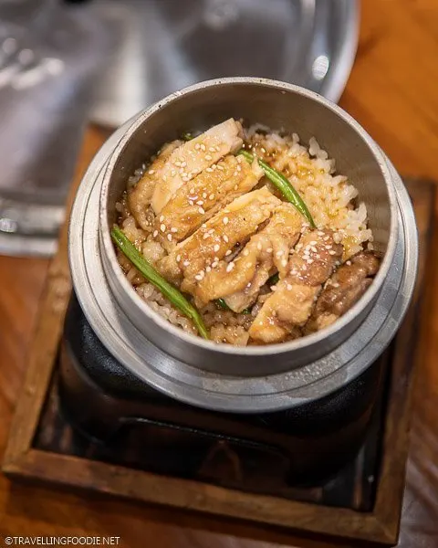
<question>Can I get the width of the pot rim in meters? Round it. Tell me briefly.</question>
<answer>The width across the pot rim works out to 0.13 meters.</answer>
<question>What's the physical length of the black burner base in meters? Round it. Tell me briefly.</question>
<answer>Taking its longest dimension, the black burner base measures about 0.17 meters.</answer>
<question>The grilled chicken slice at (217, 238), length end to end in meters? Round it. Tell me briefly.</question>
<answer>At its longest, the grilled chicken slice at (217, 238) measures roughly 0.06 meters.</answer>
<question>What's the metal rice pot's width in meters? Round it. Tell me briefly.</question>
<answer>Side to side, the width of the metal rice pot is about 0.16 meters.</answer>
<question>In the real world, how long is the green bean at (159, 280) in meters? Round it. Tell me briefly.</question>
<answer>Measured end to end, the green bean at (159, 280) is approximately 0.07 meters.</answer>
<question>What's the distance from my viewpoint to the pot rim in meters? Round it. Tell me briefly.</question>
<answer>The pot rim has a depth from the camera of 0.42 meters.</answer>
